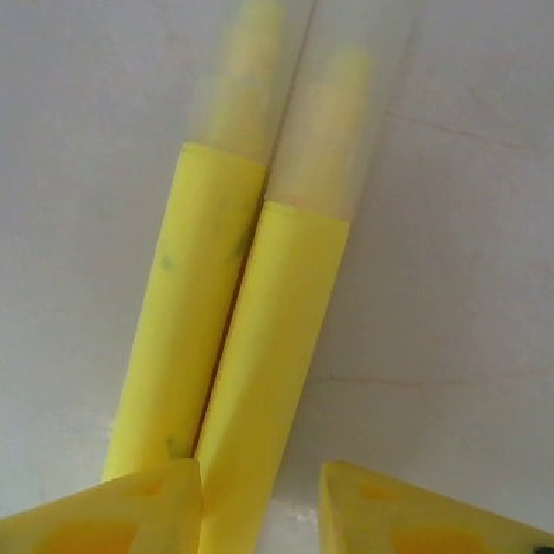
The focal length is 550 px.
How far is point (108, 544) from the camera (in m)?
0.07
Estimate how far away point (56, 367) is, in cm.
11.1
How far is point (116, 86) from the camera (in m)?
0.10
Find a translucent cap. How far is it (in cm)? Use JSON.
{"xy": [245, 86], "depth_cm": 9.4}
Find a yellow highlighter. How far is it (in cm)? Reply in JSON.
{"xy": [366, 9], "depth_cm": 9.1}
